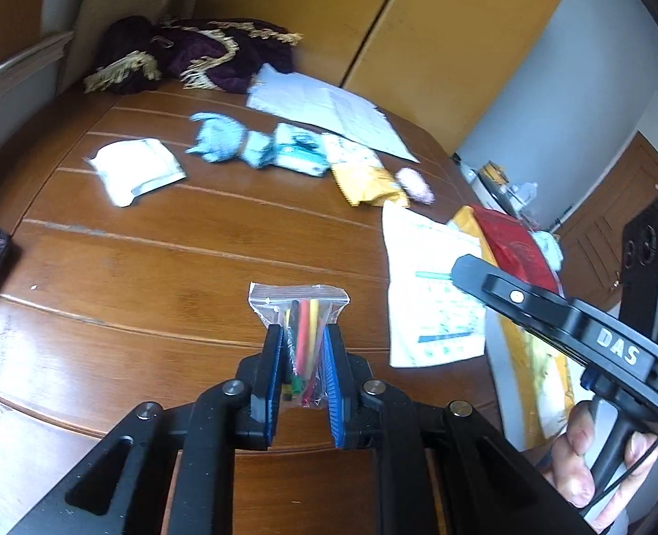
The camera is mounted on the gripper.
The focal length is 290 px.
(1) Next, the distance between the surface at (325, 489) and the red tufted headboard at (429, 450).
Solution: This image doesn't seem to have a red tufted headboard in it.
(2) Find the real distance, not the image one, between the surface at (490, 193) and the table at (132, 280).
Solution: 1.312 m
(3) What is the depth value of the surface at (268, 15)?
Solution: 0.428 m
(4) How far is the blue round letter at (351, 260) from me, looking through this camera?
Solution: I can't answer that: there isn't a blue round letter in the photo.
